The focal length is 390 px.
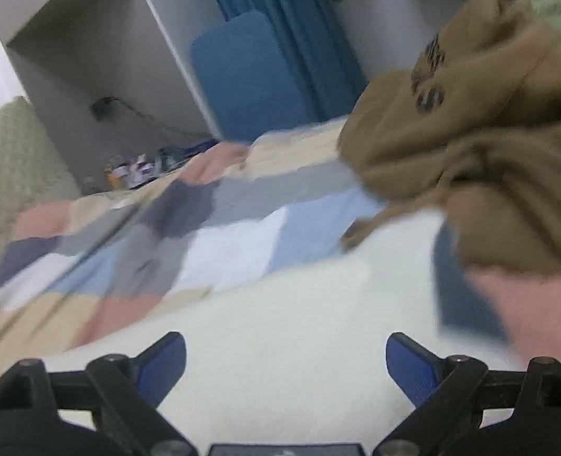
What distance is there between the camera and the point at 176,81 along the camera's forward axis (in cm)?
154.2

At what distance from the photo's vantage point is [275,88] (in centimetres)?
148.9

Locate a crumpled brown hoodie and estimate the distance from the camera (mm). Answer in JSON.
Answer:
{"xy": [478, 145], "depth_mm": 366}

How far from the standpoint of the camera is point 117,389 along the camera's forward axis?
0.245 ft

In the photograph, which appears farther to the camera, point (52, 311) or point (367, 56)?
point (367, 56)

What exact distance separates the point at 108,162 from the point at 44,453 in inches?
68.69

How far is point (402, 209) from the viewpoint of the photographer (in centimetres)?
38.4

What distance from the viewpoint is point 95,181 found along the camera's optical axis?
4.902ft

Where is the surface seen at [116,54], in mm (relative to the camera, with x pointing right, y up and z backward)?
(-724, 772, -1484)

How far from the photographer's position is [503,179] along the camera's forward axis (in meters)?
0.36

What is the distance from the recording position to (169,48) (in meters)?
1.46

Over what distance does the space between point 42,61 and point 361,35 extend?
1.76 metres

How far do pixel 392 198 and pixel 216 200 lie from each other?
399mm

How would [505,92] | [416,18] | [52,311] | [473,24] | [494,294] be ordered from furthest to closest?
[416,18]
[52,311]
[473,24]
[505,92]
[494,294]

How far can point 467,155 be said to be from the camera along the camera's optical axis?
378mm

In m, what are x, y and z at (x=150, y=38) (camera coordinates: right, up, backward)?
(-0.547, 0.806, -1.437)

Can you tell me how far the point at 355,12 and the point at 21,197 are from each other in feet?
6.59

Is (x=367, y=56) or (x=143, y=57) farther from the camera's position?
(x=367, y=56)
